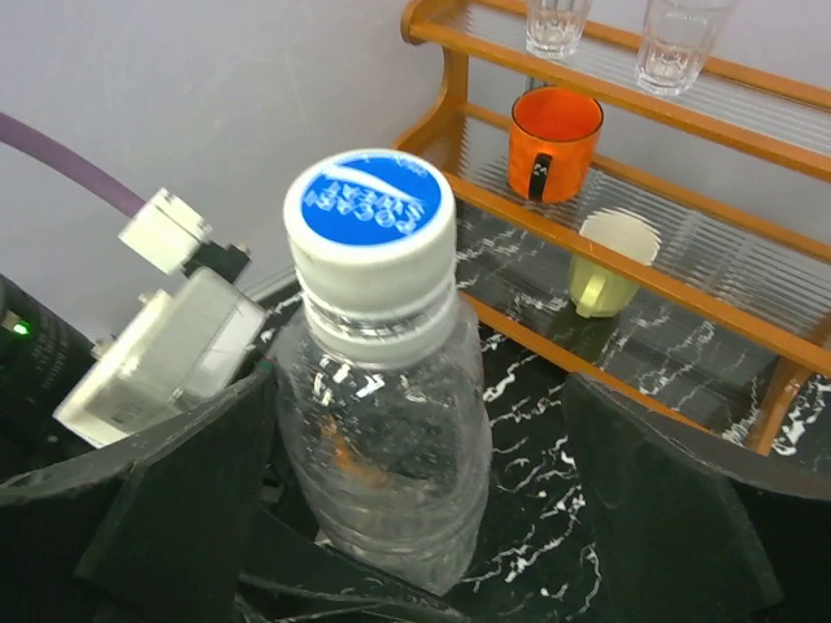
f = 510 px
Question: width of the white-topped cap located at (x=368, y=213)? Use centimeters.
Answer: 2.7 centimetres

Question: Between the rack located at (x=748, y=275) and the white-topped cap located at (x=368, y=213), how far is it? Use centimeters.
Answer: 56.1 centimetres

Question: Need to know the nearer one: the bottle located at (x=384, y=428) or the mug located at (x=555, y=129).
Answer: the bottle

Question: Tell me how far into the scene the rack located at (x=748, y=275) sits, measured from the camera. Use centimeters.
Answer: 52.2 centimetres

Question: depth from camera for the white-topped cap located at (x=368, y=213)
Use centimeters.
Answer: 8.3 centimetres

